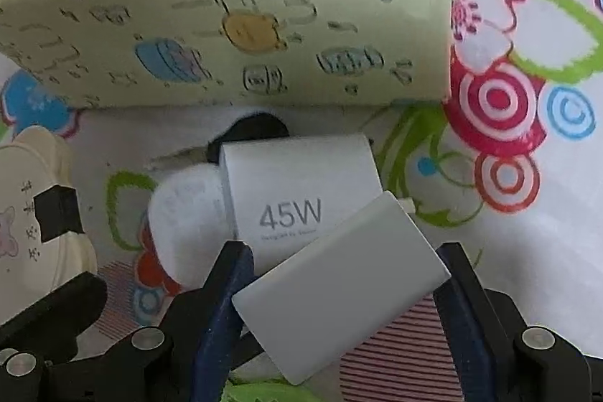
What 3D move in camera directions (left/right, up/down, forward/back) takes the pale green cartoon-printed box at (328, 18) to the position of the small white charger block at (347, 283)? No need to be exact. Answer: 1 centimetre right, 7 centimetres down and 4 centimetres back
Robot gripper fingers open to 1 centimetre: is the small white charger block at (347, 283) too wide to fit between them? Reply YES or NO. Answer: YES
